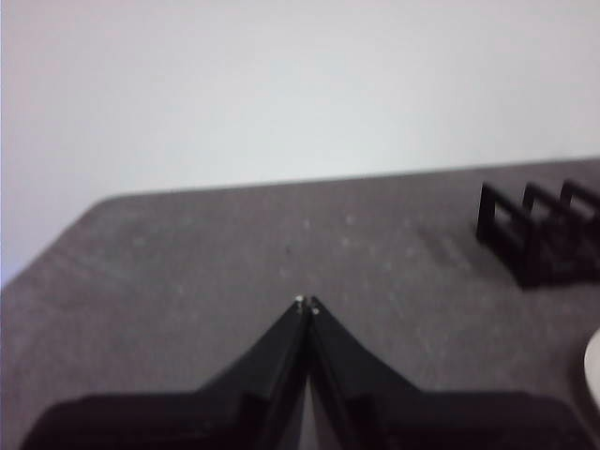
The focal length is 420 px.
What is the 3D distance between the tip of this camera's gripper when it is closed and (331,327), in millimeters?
26

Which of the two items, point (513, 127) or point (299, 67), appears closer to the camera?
point (299, 67)

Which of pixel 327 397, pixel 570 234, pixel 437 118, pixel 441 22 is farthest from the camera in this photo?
pixel 437 118

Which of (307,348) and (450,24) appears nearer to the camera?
(307,348)

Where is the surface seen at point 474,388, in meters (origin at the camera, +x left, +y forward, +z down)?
(-0.130, 0.331, 0.126)

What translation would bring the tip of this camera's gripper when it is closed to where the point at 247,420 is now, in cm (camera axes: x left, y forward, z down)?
(0.8, -7.4, 0.0)

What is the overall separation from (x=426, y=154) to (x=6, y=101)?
2.397ft

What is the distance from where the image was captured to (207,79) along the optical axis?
71.8 centimetres

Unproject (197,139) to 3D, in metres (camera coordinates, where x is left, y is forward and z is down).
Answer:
(0.194, 0.756, -0.153)

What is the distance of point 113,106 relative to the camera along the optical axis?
0.72 meters

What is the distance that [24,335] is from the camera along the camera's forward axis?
0.43m

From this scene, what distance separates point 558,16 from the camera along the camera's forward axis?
0.70m

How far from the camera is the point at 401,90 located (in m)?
0.74

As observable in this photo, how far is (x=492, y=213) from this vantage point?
0.51 metres

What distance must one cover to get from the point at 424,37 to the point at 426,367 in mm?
567

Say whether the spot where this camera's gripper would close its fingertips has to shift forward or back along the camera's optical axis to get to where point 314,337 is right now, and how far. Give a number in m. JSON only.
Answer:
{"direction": "back", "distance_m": 0.029}

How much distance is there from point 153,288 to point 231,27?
1.453ft

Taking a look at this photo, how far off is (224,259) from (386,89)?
1.379ft

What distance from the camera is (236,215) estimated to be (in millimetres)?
672

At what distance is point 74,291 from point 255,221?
10.02 inches

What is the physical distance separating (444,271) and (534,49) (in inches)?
18.92

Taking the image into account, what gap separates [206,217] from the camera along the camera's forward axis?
671mm

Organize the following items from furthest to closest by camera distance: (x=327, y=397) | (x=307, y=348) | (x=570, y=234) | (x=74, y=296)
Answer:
(x=74, y=296), (x=570, y=234), (x=307, y=348), (x=327, y=397)

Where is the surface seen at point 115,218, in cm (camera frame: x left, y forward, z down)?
(31.0, 69.4, -1.1)

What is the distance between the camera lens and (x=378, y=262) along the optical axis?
20.17 inches

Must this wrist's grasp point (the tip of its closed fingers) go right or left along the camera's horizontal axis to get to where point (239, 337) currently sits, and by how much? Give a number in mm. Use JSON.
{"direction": "left", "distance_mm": 64}
